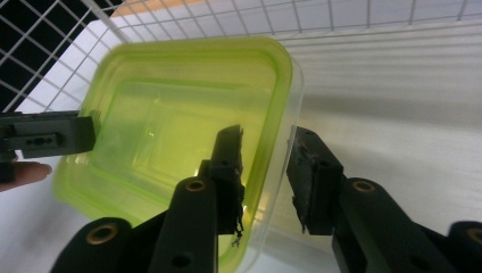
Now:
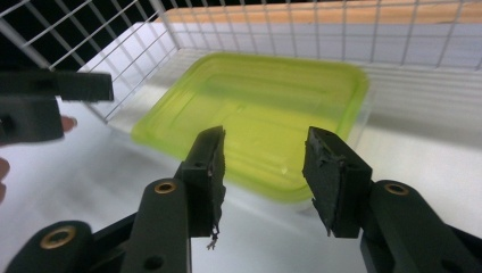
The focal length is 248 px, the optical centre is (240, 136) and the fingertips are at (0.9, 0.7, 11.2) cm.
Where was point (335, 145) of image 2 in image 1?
[227, 196]
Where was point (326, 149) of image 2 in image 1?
[211, 197]
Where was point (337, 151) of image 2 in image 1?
[225, 229]
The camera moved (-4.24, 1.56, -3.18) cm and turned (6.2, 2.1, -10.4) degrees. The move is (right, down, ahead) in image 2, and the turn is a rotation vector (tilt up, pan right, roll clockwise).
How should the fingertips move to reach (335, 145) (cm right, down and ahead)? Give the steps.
Same point in image 1: (227, 196)
Lens distortion: small
Corrected for the turn = (227, 196) rotated by (-6.2, -2.1, 10.4) degrees = (204, 221)
Shift in x = 204 − 335 = -131 px
Pixels from centre = 204 − 240 = -36 px
Depth = (focal length × move right − pixels from centre × move ahead) ÷ shift = (248 × (-4.24) − (-36) × (-3.18)) ÷ (-131) = (-1051.52 − 114.48) ÷ (-131) = -1166 ÷ (-131) = 8.9 cm
Right of the camera = (x − centre x) × depth ÷ focal length = (335 − 240) × 8.9 ÷ 248 = 3.4 cm
Down from the camera = (y − centre y) × depth ÷ focal length = (145 − 136) × 8.9 ÷ 248 = 0.3 cm
From the fingertips = (right, down, depth) − fingertips = (3.4, 0.3, 8.9) − (0.9, 0.7, 11.2) = (2.5, -0.4, -2.3) cm
Would closing now pinch that exact spot? maybe
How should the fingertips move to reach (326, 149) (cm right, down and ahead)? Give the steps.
Same point in image 1: (211, 197)
Lens distortion: small
Corrected for the turn = (211, 197) rotated by (-6.2, -2.1, 10.4) degrees = (187, 219)
Shift in x = 187 − 326 = -139 px
Pixels from centre = 187 − 240 = -53 px
Depth = (focal length × move right − pixels from centre × move ahead) ÷ shift = (248 × (-4.24) − (-53) × (-3.18)) ÷ (-139) = (-1051.52 − 168.54) ÷ (-139) = -1220.06 ÷ (-139) = 8.8 cm
Right of the camera = (x − centre x) × depth ÷ focal length = (326 − 240) × 8.8 ÷ 248 = 3.1 cm
Down from the camera = (y − centre y) × depth ÷ focal length = (149 − 136) × 8.8 ÷ 248 = 0.5 cm
From the fingertips = (right, down, depth) − fingertips = (3.1, 0.5, 8.8) − (0.9, 0.7, 11.2) = (2.2, -0.2, -2.4) cm
Would closing now pinch that exact spot? maybe
